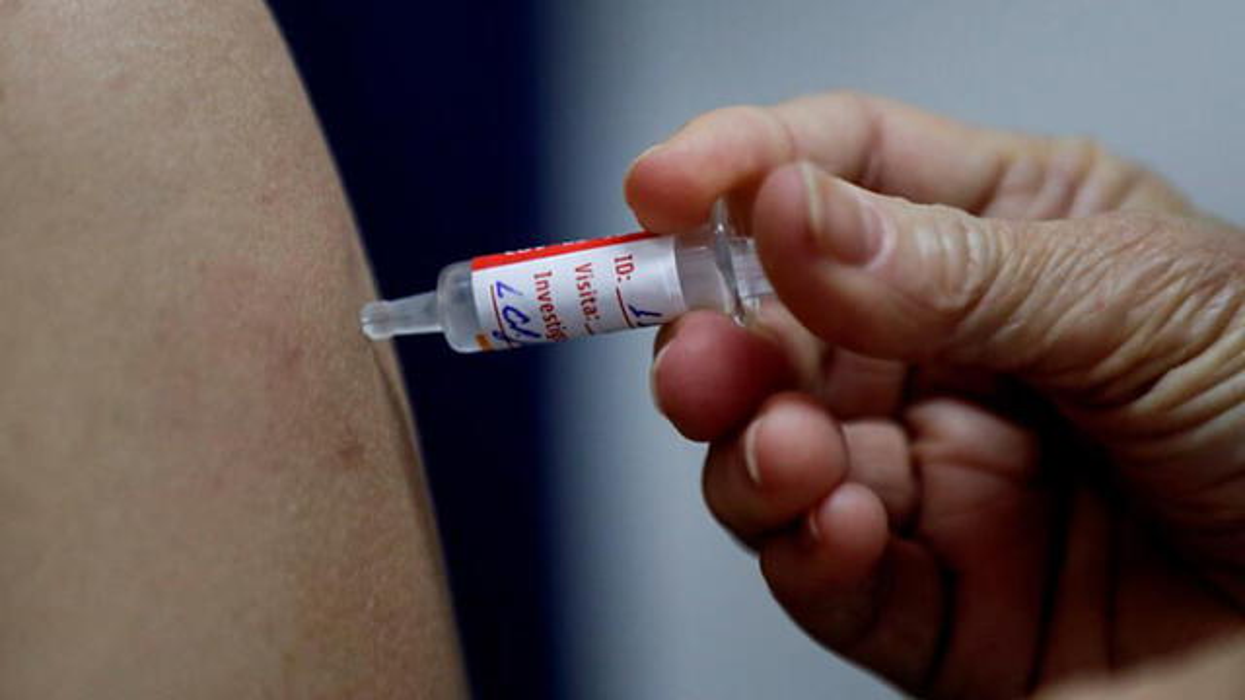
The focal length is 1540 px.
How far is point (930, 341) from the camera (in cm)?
21.7
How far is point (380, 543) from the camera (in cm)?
21.1
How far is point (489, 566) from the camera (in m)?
0.323
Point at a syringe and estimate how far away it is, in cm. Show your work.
Position in the image: (582, 288)
Edge pixels: (360, 319), (757, 261)
Span in the image = √((757 - 360)² + (319 - 261)²) = 401 px
Physical span ≈ 5.8 cm
Depth = focal length × physical span / span in the image = 1540 × 5.8 / 401 = 22.3 cm
